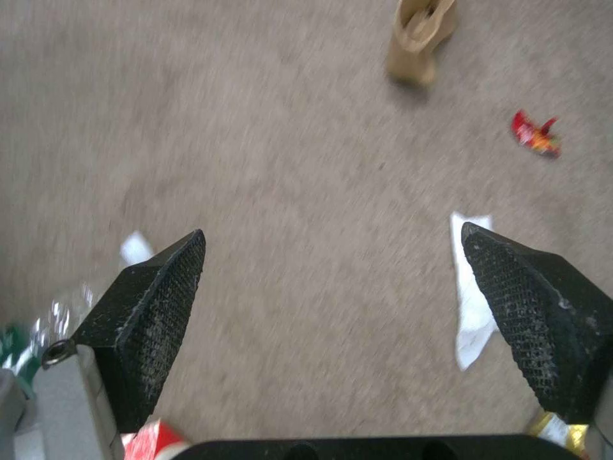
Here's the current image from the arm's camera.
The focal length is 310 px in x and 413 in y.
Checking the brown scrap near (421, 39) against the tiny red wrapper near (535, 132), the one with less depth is the brown scrap.
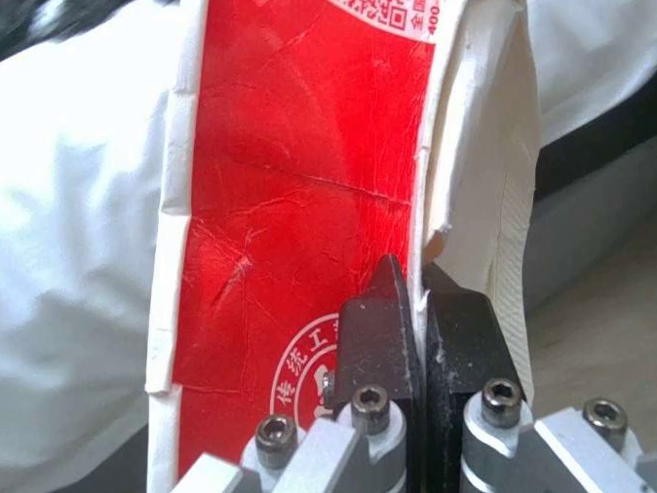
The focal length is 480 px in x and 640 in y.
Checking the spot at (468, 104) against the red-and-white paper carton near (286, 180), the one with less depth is the spot at (468, 104).
